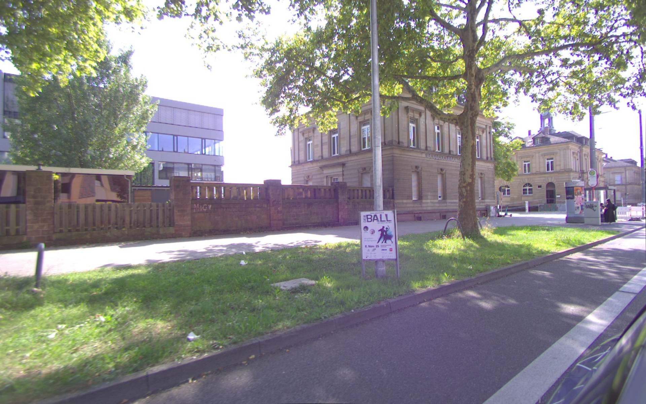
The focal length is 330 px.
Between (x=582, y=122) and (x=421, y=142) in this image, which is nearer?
(x=582, y=122)

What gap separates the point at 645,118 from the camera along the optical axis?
44.9m

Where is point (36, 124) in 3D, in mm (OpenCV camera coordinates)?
(-17193, -4342, 20361)

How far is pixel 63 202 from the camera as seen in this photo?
12.8 metres

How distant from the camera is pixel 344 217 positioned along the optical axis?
66.1ft

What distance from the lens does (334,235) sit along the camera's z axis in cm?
1404

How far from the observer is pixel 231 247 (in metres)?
10.6

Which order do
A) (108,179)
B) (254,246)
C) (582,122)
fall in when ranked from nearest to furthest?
(254,246) < (108,179) < (582,122)

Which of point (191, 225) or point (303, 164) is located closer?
point (191, 225)

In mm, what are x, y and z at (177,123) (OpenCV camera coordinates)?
(-20046, -10239, 47340)

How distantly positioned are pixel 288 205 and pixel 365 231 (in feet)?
39.1

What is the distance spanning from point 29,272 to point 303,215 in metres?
12.6

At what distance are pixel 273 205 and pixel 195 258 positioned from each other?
8468 mm

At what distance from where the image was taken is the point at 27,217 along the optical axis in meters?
11.2

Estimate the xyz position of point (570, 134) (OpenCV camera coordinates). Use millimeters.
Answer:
(40702, -9922, 53959)

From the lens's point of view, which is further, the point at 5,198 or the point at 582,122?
the point at 582,122

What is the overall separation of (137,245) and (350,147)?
18706mm

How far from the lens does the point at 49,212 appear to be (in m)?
11.6

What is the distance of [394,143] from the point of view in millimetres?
23332

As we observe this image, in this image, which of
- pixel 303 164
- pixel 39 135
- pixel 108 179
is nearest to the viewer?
pixel 108 179

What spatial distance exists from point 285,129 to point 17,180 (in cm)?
1127

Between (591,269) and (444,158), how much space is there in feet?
70.1

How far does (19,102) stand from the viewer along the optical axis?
22.1 m
